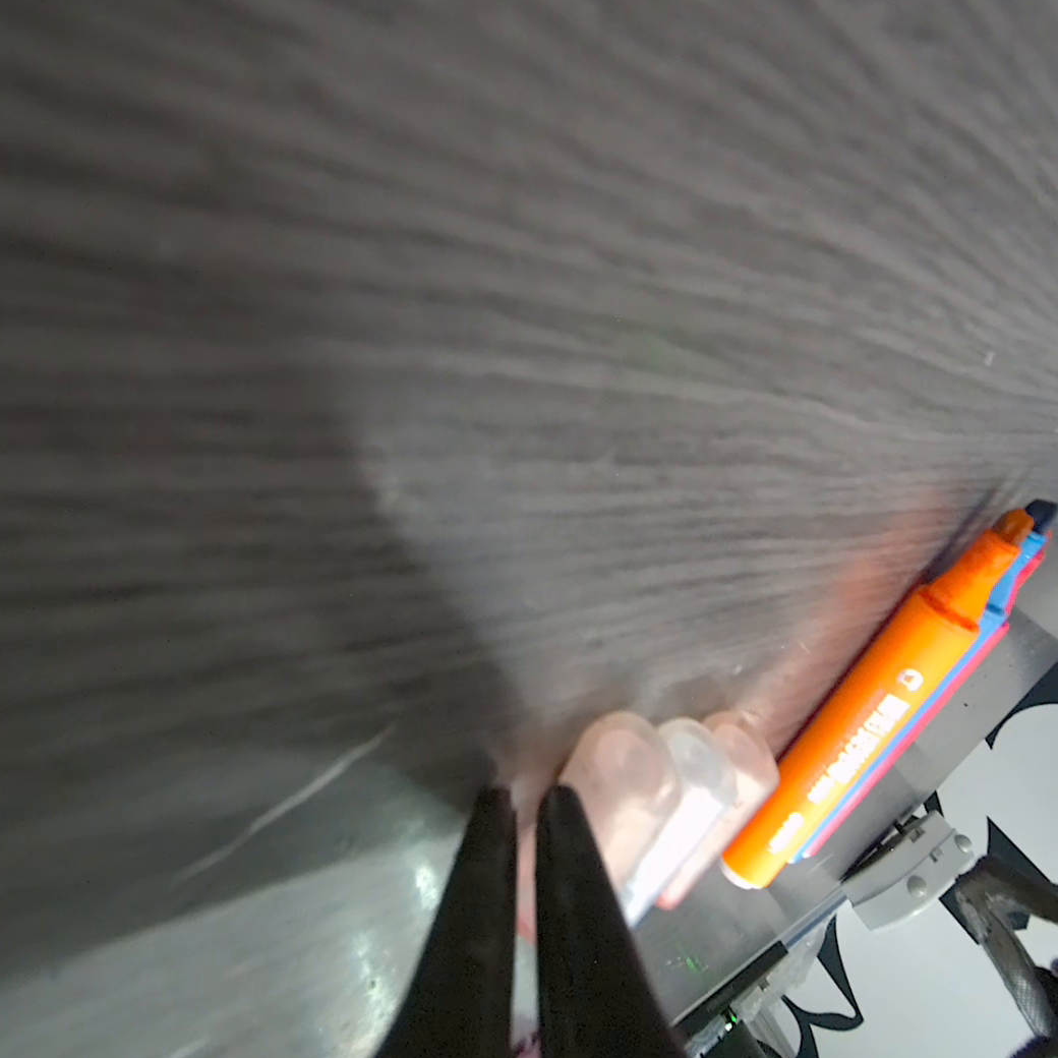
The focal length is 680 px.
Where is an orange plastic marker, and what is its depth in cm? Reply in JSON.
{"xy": [914, 653], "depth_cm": 15.7}
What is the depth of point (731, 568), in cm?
9.7
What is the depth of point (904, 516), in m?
0.126
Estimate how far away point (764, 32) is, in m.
0.048
